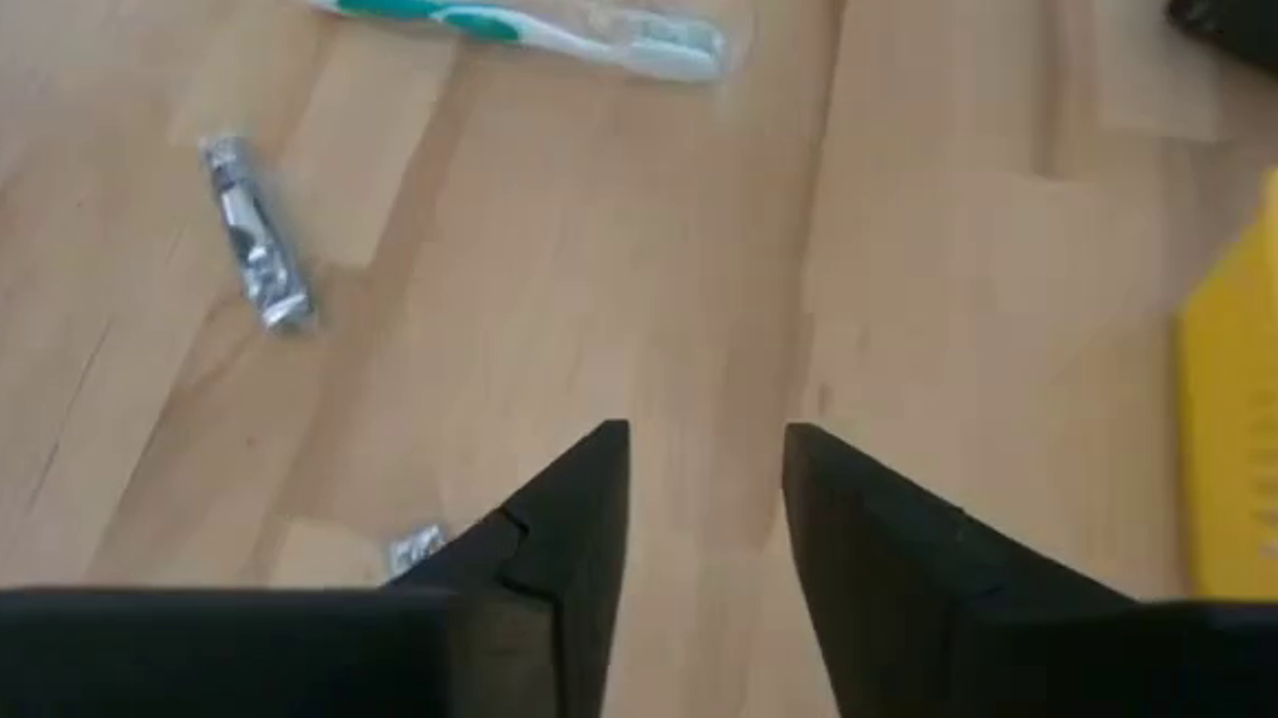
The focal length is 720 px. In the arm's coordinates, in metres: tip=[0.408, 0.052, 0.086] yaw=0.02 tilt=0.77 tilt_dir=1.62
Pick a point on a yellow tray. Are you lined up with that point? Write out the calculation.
Yellow tray: pixel (1272, 523)
Going straight down, the gripper lands at: (700, 532)
Error right in the picture: about 0.128 m
Error up in the picture: about -0.004 m
Picture right, in the arm's axes = (cos(yaw), sin(yaw)) = (cos(0.02), sin(0.02)) = (1.000, 0.020)
Picture up, in the arm's axes = (-sin(yaw), cos(yaw)) = (-0.020, 1.000)
Move = error right * picture right + error up * picture up = 0.128 * (1.000, 0.020) + (-0.004) * (-0.020, 1.000) = (0.128, -0.001) m
Target = tip + move = (0.408, 0.052) + (0.128, -0.001) = (0.536, 0.051) m
Distance to move = sqrt(0.128^2 + (-0.001)^2) = 0.128 m
Lined up (within 0.02 m)? 0.128 >= 0.02, so no
